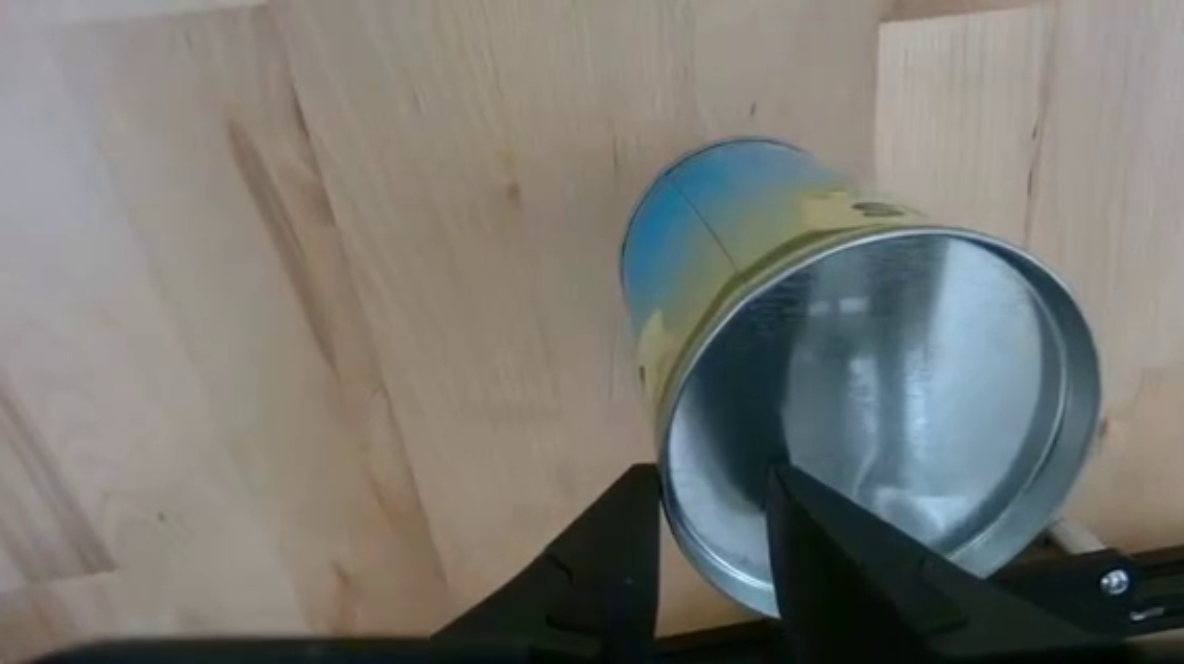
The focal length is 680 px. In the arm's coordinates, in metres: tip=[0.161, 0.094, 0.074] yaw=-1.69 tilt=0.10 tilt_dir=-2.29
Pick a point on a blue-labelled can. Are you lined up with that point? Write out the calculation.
Blue-labelled can: pixel (863, 341)
Going straight down, the gripper lands at: (728, 488)
Error right in the picture ≈ 0.020 m
Error up in the picture ≈ 0.024 m
Picture right, in the arm's axes = (cos(yaw), sin(yaw)) = (cos(-1.69), sin(-1.69)) = (-0.119, -0.993)
Picture up, in the arm's axes = (-sin(yaw), cos(yaw)) = (0.993, -0.119)
Move = error right · picture right + error up · picture up = 0.020 · (-0.119, -0.993) + 0.024 · (0.993, -0.119) = (0.021, -0.023) m
New position = tip + move = (0.161, 0.094) + (0.021, -0.023) = (0.182, 0.071) m
Distance to move = √(0.021² + (-0.023)²) = 0.031 m
Lined up (within 0.02 m)? 0.031 ≥ 0.02, so no
